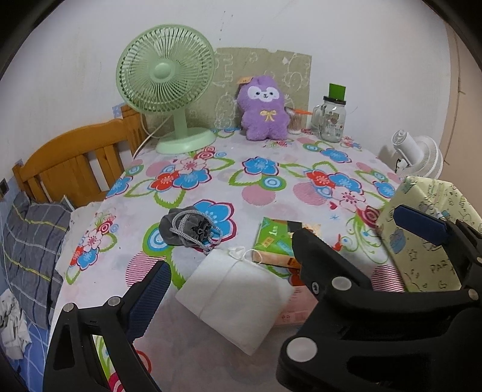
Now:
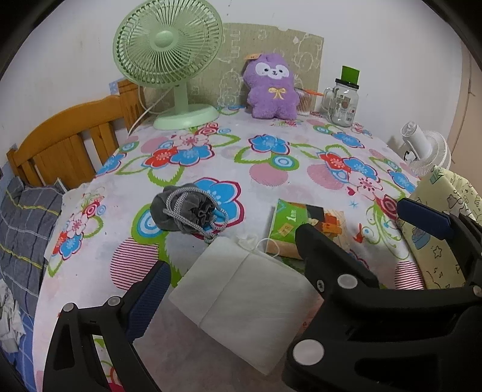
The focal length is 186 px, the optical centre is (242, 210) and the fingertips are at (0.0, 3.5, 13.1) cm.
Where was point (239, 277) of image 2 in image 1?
[228, 278]
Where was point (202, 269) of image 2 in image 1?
[201, 274]
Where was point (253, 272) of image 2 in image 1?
[240, 274]
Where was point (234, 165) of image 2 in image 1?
[229, 187]
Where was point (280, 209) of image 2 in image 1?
[264, 226]
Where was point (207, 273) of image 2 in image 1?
[205, 276]
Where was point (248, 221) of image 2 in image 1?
[239, 236]
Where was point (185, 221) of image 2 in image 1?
[187, 237]
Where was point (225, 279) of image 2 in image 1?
[218, 281]
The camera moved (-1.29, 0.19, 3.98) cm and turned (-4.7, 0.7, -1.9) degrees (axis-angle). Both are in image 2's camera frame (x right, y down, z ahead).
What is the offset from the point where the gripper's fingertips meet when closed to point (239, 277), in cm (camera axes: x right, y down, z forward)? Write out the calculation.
Match in image 1: (228, 278)
Lens distortion: small
Corrected for the turn = (228, 278) rotated by (4.7, -0.7, 1.9) degrees = (224, 261)
Shift in y = 261 − 277 = -16 px
Pixels from centre = 261 − 210 = 51 px
Depth = (focal length × move down − pixels from centre × move ahead) / shift = (186 × 0.19 − 51 × 3.98) / (-16) = (35.34 − 202.98) / (-16) = -167.64 / (-16) = 10.5 cm
Right of the camera ≈ -0.2 cm
Down from the camera ≈ 4.0 cm
Offset = (right, down, depth) − fingertips = (-0.2, 4.0, 10.5) − (0.0, 3.5, 13.1) = (-0.2, 0.5, -2.6) cm
Would the fingertips close on that exact spot? maybe
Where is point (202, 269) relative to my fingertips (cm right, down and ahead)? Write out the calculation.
Match in image 1: (201, 274)
Lens distortion: small
Corrected for the turn = (201, 274) rotated by (4.7, -0.7, 1.9) degrees = (198, 256)
Shift in y = 256 − 269 = -13 px
Pixels from centre = 256 − 210 = 46 px
Depth = (focal length × move down − pixels from centre × move ahead) / shift = (186 × 0.19 − 46 × 3.98) / (-13) = (35.34 − 183.08) / (-13) = -147.74 / (-13) = 11.4 cm
Right of the camera ≈ -2.6 cm
Down from the camera ≈ 3.8 cm
Offset = (right, down, depth) − fingertips = (-2.6, 3.8, 11.4) − (0.0, 3.5, 13.1) = (-2.6, 0.3, -1.7) cm
Would the fingertips close on that exact spot? maybe
